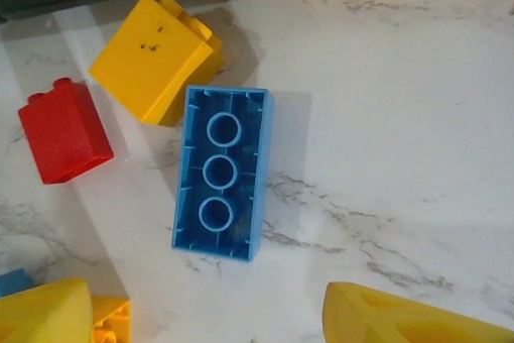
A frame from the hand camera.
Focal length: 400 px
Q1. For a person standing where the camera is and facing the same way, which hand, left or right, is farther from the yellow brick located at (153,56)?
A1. Right

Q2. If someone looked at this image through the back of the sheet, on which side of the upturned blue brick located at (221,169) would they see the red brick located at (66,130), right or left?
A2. Right

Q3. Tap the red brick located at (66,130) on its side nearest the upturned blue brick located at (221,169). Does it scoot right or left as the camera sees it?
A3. Left

